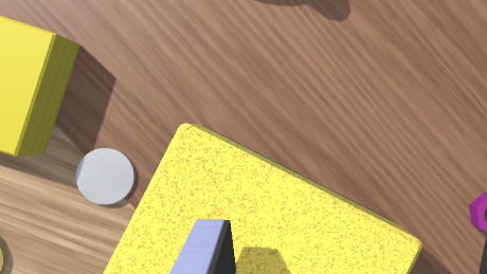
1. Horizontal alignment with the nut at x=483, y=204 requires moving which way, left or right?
right
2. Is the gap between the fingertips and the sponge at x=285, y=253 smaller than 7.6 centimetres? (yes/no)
yes
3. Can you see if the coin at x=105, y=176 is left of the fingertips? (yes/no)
yes
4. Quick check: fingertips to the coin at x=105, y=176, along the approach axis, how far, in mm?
46 millimetres
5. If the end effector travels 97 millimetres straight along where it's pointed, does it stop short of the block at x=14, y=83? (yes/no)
no
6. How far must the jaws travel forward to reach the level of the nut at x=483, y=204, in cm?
5.1 centimetres
